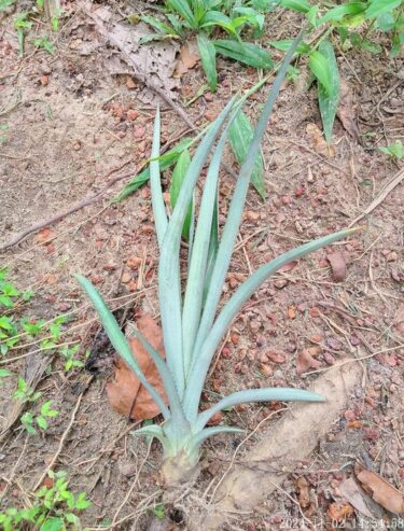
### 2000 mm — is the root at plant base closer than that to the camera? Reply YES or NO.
YES

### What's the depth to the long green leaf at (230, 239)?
824 mm

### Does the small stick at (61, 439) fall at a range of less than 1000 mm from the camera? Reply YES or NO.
YES

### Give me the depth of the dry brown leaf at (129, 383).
866 mm

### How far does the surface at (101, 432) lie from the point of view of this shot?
869 mm

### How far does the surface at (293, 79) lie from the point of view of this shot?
1031 mm

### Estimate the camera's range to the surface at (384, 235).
966 mm

